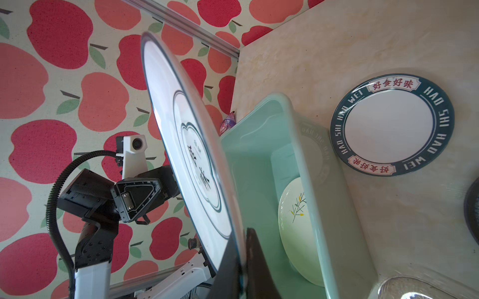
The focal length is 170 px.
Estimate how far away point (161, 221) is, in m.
0.75
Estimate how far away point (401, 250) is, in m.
0.28
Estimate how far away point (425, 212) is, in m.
0.27
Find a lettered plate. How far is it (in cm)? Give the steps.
Pixel: (393, 119)
Endpoints: (392, 74), (392, 175)
Size in pixels = 175 - 74 = 101 px
True size: about 18.1 cm
Depth = focal length * true size / size in pixels = 170 * 18.1 / 101 = 30.5 cm
